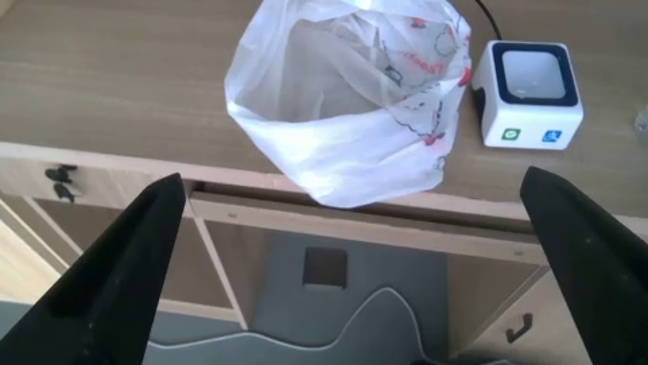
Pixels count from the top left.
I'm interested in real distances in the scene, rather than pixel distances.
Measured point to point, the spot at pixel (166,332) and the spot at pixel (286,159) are 84.1cm apart.
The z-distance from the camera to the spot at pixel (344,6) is 58.7cm.
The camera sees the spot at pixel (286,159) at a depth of 40.6cm.
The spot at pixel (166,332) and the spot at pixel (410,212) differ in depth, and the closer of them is the spot at pixel (410,212).
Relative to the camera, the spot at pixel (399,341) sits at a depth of 105.2cm.
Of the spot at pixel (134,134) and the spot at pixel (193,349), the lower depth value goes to the spot at pixel (134,134).
